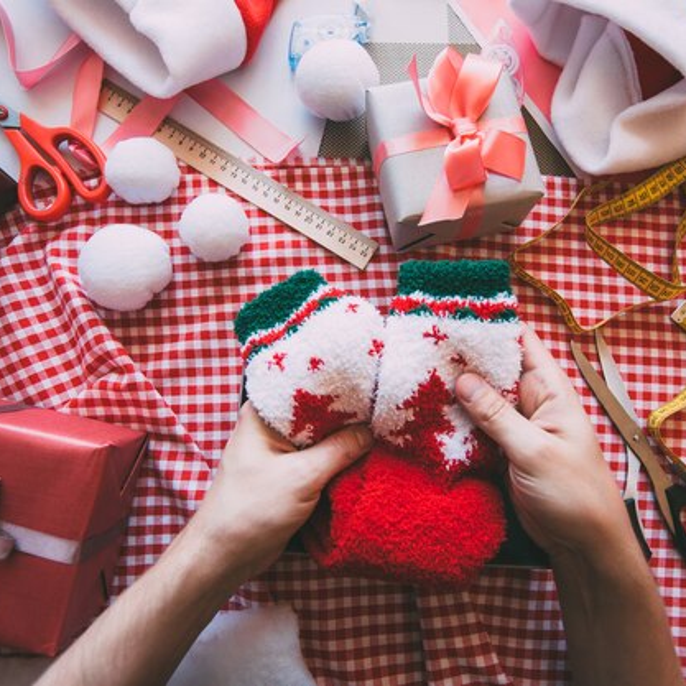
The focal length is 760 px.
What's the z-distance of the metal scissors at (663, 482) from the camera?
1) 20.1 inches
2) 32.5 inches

1

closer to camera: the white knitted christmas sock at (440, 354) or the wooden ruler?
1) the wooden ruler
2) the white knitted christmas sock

2

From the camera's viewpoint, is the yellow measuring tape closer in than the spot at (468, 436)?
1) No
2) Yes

1

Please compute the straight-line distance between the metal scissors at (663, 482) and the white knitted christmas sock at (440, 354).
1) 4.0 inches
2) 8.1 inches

2

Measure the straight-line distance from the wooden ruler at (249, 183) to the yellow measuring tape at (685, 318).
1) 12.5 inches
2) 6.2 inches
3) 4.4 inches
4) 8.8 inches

1

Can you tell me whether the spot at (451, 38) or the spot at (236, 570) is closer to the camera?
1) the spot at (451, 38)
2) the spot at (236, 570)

2

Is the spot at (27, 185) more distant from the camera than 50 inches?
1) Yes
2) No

2

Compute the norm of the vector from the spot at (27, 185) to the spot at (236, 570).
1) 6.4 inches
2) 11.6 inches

2

